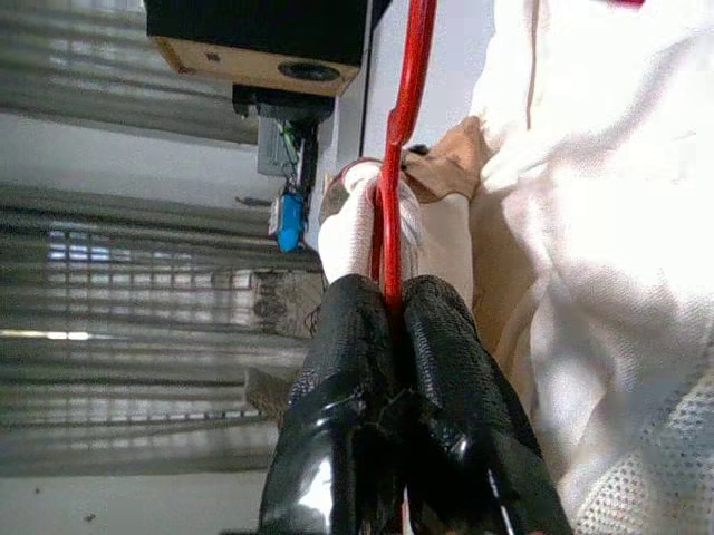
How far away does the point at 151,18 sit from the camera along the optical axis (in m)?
0.73

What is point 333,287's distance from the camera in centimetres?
8.7

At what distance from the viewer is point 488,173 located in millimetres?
224

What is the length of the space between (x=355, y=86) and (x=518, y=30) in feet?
2.20

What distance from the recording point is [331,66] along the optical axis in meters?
0.80

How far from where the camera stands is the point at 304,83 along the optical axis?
893mm

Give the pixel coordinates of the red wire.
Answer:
[391,198]

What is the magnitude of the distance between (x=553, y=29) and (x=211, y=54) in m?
0.72

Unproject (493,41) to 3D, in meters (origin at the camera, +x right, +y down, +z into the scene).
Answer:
(0.078, -0.127, 0.253)

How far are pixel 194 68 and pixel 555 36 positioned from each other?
2.711 feet

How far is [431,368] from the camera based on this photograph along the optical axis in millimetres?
65

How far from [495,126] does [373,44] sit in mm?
593

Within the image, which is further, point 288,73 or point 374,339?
point 288,73

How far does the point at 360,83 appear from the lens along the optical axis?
0.82m

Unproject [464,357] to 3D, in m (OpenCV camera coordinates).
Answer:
(0.016, 0.014, 0.066)

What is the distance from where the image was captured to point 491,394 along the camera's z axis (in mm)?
62

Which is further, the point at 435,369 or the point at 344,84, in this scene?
the point at 344,84
